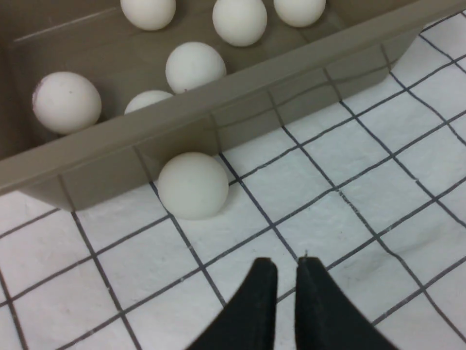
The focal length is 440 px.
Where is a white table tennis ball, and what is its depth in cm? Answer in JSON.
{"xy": [192, 181], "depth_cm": 24.3}
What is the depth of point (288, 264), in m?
0.252
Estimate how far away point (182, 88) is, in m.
0.284
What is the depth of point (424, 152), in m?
0.294
